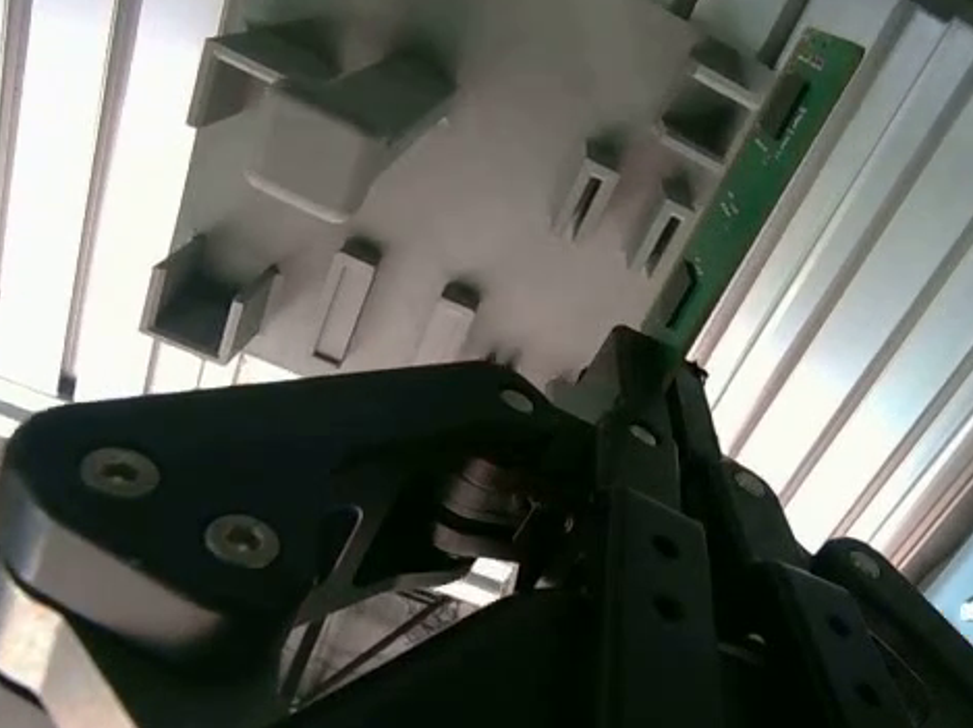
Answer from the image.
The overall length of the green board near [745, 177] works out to 6.2 cm.
